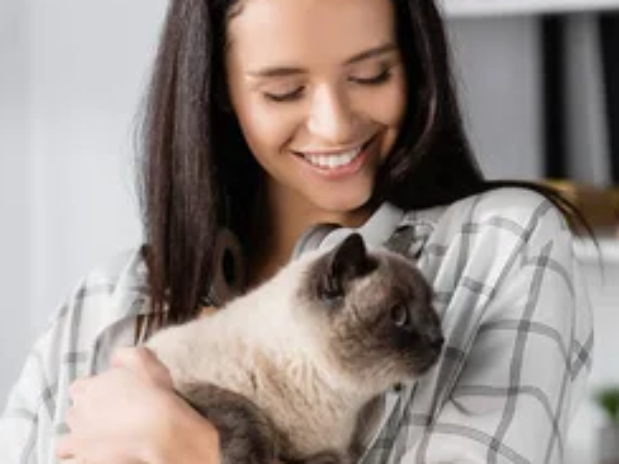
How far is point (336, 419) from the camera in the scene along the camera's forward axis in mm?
1581

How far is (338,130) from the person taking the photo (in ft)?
5.12

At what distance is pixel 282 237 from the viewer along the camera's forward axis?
1.78m

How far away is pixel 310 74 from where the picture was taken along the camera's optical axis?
1.57 metres

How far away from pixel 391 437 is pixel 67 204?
2.88 meters

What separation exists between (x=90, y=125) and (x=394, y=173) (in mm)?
2800

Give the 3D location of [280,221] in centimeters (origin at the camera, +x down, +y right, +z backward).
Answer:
(-1, -2, -178)

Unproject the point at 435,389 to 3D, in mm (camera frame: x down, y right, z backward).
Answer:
(117, 93, -1574)

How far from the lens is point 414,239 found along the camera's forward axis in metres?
1.63

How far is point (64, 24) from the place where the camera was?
442cm

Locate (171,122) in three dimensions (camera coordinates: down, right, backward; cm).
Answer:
(-9, -11, -169)

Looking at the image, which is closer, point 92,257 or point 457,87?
point 457,87

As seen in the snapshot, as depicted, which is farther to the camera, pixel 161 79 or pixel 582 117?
pixel 582 117

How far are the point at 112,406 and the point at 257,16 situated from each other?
322 millimetres

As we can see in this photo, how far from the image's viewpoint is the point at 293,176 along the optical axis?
163 cm

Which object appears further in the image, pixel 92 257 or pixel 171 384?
pixel 92 257

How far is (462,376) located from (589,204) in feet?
7.00

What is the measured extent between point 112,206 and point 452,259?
2.70 meters

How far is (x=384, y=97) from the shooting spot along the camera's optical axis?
1.58 m

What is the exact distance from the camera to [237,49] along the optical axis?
5.32ft

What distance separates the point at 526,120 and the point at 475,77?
131 mm
